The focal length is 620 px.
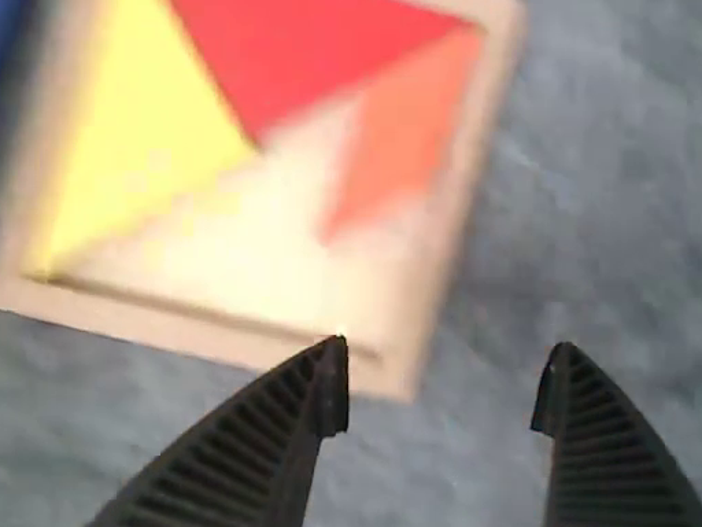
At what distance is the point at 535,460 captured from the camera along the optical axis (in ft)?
0.62

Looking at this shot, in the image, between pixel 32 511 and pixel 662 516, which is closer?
pixel 662 516

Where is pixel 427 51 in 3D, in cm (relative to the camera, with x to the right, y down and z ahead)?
(2.2, -6.1, 17.9)

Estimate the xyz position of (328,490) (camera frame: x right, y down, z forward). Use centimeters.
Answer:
(-0.7, 6.9, 19.1)

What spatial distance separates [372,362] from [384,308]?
0.02 m

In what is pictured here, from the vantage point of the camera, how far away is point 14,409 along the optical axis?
0.627 feet

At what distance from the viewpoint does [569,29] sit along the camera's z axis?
18.3cm

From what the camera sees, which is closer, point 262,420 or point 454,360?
point 262,420

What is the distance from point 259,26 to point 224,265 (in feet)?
0.23

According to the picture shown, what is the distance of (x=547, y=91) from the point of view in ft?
0.60

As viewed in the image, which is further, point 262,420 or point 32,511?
point 32,511

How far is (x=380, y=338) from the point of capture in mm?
180

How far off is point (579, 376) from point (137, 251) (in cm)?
12.9

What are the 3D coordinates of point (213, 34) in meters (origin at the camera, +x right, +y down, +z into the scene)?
(-0.039, -0.065, 0.178)

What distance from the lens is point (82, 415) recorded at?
191 millimetres

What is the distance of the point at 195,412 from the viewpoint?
19.0 cm

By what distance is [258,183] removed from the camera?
0.603 ft

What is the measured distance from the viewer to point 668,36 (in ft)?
0.60

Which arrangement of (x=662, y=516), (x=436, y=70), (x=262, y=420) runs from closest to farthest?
(x=662, y=516), (x=262, y=420), (x=436, y=70)

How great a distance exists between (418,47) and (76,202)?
0.356 ft

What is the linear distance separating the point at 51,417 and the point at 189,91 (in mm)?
105

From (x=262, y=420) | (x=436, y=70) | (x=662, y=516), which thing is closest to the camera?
(x=662, y=516)

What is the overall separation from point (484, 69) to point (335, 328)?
0.288 ft
